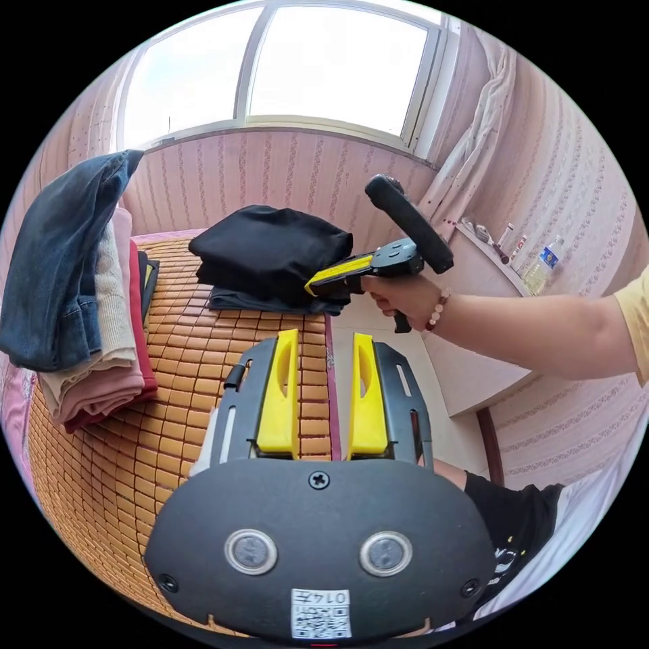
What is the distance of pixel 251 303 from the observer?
302 millimetres

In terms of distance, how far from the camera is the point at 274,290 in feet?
0.980

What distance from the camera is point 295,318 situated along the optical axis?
1.077ft
